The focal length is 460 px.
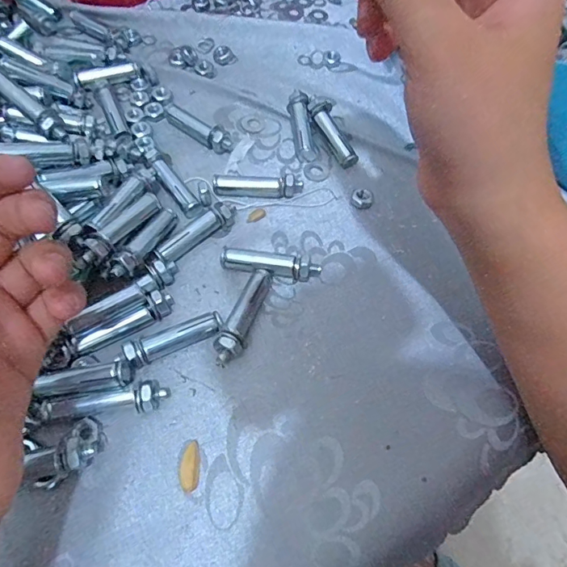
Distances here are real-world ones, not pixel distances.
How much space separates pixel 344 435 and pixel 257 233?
0.414 ft

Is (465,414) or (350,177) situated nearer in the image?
(465,414)

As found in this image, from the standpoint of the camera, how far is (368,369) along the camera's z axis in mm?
242

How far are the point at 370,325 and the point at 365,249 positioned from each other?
0.165ft

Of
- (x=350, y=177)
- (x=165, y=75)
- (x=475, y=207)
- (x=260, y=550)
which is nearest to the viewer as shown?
(x=475, y=207)

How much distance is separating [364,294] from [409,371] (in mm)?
49

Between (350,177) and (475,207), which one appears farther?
(350,177)

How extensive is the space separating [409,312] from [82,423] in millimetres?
177

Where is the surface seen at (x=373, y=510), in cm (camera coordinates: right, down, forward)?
(4.1, 10.3, 21.1)

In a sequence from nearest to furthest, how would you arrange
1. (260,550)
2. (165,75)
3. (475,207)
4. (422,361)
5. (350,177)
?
(475,207) < (260,550) < (422,361) < (350,177) < (165,75)

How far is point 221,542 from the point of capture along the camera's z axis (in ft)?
0.655

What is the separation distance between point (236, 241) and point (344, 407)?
0.370ft

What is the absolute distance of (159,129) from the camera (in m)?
0.310

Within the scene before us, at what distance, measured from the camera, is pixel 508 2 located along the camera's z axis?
15.2 centimetres

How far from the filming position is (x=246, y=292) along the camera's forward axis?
0.804 ft

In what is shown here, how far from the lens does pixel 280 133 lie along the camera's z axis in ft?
1.048

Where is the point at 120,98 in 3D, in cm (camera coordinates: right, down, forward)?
(-11.3, -12.9, 32.2)

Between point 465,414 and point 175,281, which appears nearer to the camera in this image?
point 465,414

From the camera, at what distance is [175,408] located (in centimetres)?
22.6

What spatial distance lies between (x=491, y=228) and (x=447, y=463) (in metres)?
0.118

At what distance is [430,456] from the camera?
0.224m

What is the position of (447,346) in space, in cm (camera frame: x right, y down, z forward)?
(8.9, 3.5, 25.2)

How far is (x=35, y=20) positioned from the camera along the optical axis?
13.55 inches
